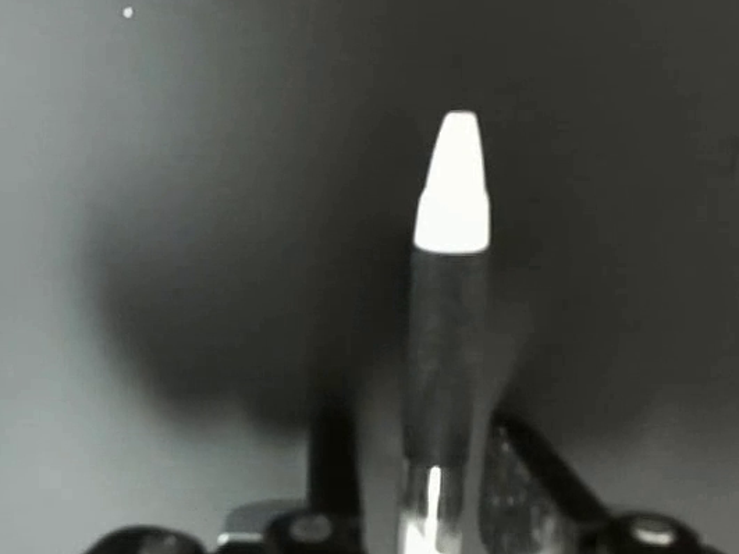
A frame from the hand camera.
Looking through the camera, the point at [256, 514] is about 7 in away.
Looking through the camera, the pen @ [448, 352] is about 7 in away.
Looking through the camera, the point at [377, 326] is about 7 in away.
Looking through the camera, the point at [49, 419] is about 6 in away.
